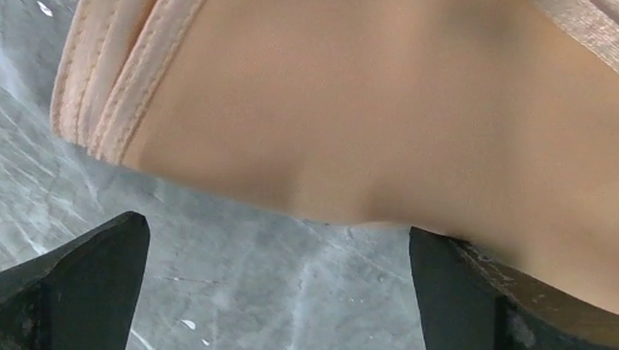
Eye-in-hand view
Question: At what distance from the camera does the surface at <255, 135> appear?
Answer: 0.125 meters

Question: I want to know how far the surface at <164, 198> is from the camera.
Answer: 0.158 meters

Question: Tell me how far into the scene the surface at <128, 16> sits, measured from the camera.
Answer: 0.111 meters

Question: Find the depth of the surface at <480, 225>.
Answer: 0.135 meters

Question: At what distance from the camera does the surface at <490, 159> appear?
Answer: 0.128 meters

